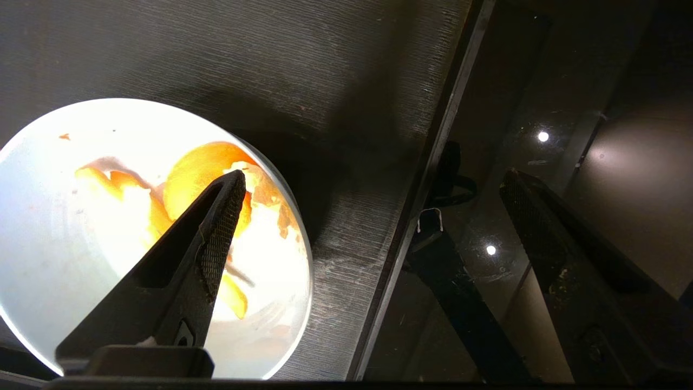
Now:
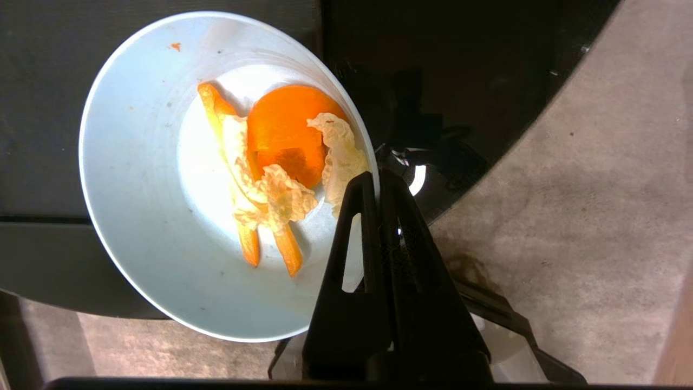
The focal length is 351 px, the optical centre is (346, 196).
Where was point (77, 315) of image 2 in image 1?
out of view
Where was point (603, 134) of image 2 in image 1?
hidden
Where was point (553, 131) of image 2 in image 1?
hidden
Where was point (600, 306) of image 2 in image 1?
out of view
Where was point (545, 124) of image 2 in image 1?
hidden
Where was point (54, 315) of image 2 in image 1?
out of view
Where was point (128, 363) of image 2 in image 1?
out of view
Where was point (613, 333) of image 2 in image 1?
out of view
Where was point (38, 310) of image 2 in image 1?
out of view
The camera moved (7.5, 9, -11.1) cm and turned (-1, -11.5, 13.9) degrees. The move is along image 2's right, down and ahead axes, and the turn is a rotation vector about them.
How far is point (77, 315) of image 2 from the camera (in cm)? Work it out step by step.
Match in image 1: out of view, so can't triangulate
Depth by eye ≈ 102.0 cm
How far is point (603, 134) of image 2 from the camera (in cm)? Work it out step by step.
Match in image 1: hidden, so can't triangulate
Depth by eye ≈ 65.3 cm
